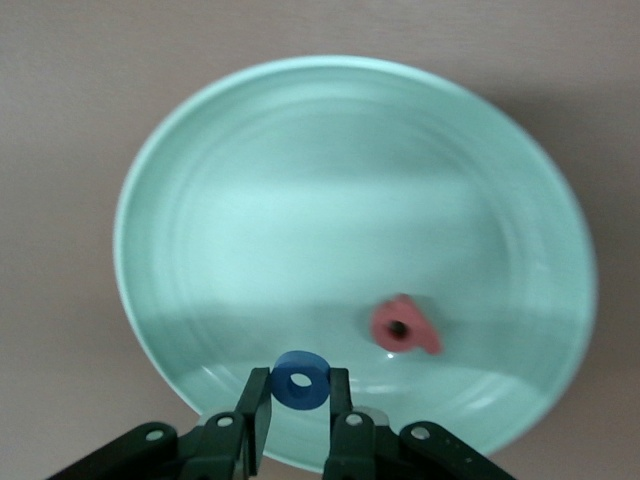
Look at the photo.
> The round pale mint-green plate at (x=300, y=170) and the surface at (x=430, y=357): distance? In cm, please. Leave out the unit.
10.6
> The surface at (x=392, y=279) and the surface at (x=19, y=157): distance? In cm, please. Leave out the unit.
19.5
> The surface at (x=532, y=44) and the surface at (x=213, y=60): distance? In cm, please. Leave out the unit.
12.1
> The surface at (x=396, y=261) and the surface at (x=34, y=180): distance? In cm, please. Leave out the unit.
18.7
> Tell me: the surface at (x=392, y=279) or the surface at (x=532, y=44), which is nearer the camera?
surface at (x=532, y=44)
